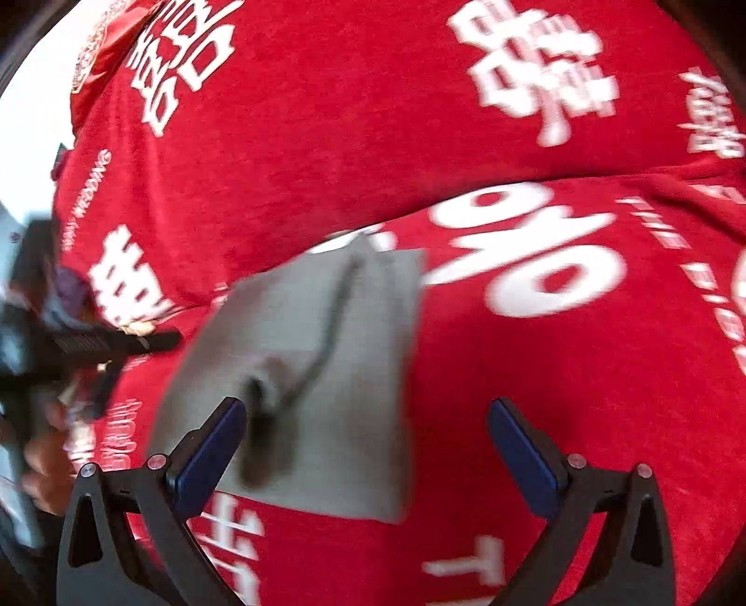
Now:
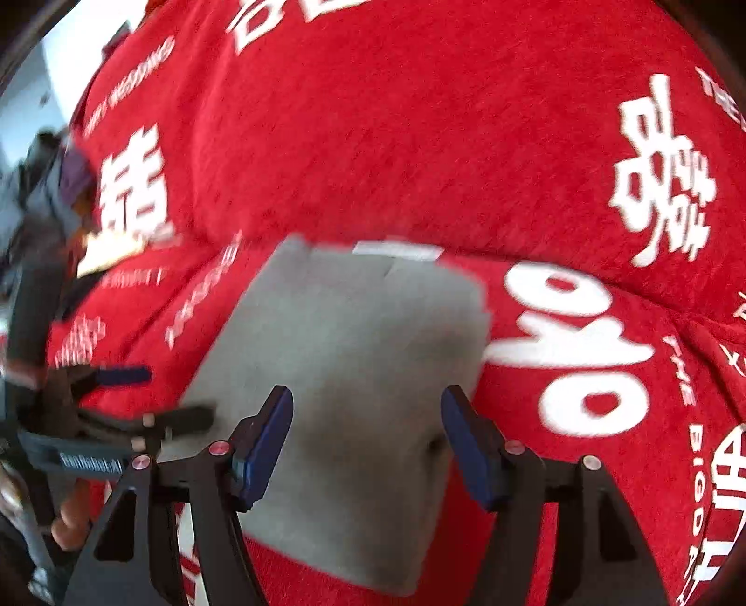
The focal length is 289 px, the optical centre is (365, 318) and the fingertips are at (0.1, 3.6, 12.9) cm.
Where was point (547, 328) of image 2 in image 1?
[484, 239]
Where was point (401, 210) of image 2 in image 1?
[325, 203]
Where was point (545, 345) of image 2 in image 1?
[484, 253]
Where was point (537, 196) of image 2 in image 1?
[421, 134]
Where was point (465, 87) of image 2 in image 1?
[323, 82]
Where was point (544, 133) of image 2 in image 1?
[398, 81]
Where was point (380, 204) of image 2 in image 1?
[307, 206]
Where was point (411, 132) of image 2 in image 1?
[303, 137]
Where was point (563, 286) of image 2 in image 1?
[493, 200]
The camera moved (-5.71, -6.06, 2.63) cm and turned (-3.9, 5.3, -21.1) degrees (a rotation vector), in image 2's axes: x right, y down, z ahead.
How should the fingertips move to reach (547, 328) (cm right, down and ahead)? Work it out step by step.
Match in image 1: (484, 239)
Lens distortion: too large to triangulate
Estimated depth ≈ 22.9 cm
Right of the camera ≈ 16.8 cm
Down from the camera ≈ 1.0 cm
Offset = (right, down, depth) - fingertips = (16.8, 1.0, 22.9) - (0.1, 3.6, 12.9) = (16.7, -2.6, 10.0) cm
Between the fingers? no
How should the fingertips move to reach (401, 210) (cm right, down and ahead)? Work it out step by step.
Match in image 1: (325, 203)
Lens distortion: small
Corrected for the turn = (325, 203) rotated by (3.9, -5.3, 21.1) degrees = (346, 167)
Parallax in x = 346 - 401 = -55 px
Pixels from centre = 346 - 365 = -19 px
Depth = (focal length · move right - pixels from centre · move ahead) / parallax = (289 · (-5.71) - (-19) · 2.63) / (-55) = (-1650.19 - (-49.97)) / (-55) = -1600.22 / (-55) = 29.1 cm
Right of the camera ≈ 3.8 cm
Down from the camera ≈ -11.5 cm
Offset = (right, down, depth) - fingertips = (3.8, -11.5, 29.1) - (0.1, 3.6, 12.9) = (3.7, -15.1, 16.2) cm
Between the fingers? no
